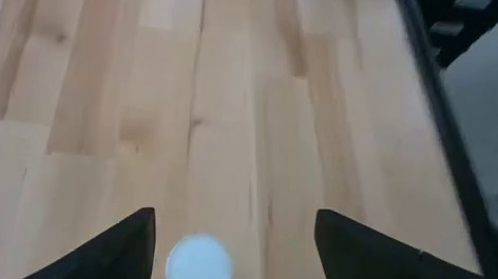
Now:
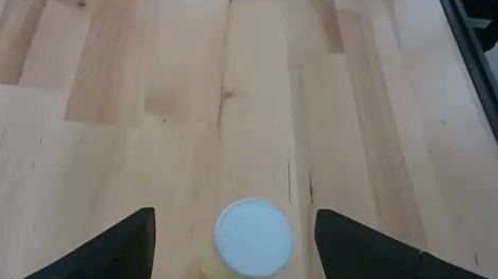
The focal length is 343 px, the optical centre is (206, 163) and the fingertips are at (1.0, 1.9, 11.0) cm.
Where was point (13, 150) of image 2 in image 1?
[1, 181]
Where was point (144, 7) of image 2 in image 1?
[119, 40]
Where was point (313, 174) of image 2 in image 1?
[273, 195]
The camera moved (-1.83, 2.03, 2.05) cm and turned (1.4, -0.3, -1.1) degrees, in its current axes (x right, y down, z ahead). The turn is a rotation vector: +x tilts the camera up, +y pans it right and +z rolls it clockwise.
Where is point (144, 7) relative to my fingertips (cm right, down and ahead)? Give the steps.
Match in image 1: (119, 40)
Lens distortion: small
Corrected for the turn = (119, 40) rotated by (-1.4, 0.3, 1.1) degrees = (124, 48)
Disparity in y = 48 - 7 = 41 px
Pixels from centre = 48 - 163 = -115 px
Depth = (focal length * move down - pixels from centre * move ahead) / disparity = (343 * 2.03 - (-115) * 2.05) / 41 = (696.29 - (-235.75)) / 41 = 932.04 / 41 = 22.7 cm
Right of the camera = (x - centre x) * depth / focal length = (144 - 206) * 22.7 / 343 = -4.1 cm
Down from the camera = (y - centre y) * depth / focal length = (7 - 163) * 22.7 / 343 = -10.3 cm
From the fingertips = (right, down, depth) - fingertips = (-4.1, -10.3, 22.7) - (1.0, 1.9, 11.0) = (-5.1, -12.2, 11.7) cm
If I closed now, would that point be between the fingertips? no
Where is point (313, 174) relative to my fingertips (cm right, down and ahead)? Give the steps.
Match in image 1: (273, 195)
Lens distortion: small
Corrected for the turn = (273, 195) rotated by (-1.4, 0.3, 1.1) degrees = (274, 205)
Disparity in x = 274 - 313 = -39 px
Pixels from centre = 274 - 206 = 68 px
Depth = (focal length * move right - pixels from centre * move ahead) / disparity = (343 * (-1.83) - 68 * 2.05) / (-39) = (-627.69 - 139.4) / (-39) = -767.09 / (-39) = 19.7 cm
Right of the camera = (x - centre x) * depth / focal length = (313 - 206) * 19.7 / 343 = 6.1 cm
Down from the camera = (y - centre y) * depth / focal length = (174 - 163) * 19.7 / 343 = 0.6 cm
From the fingertips = (right, down, depth) - fingertips = (6.1, 0.6, 19.7) - (1.0, 1.9, 11.0) = (5.1, -1.3, 8.7) cm
If I closed now, would that point be between the fingertips? no
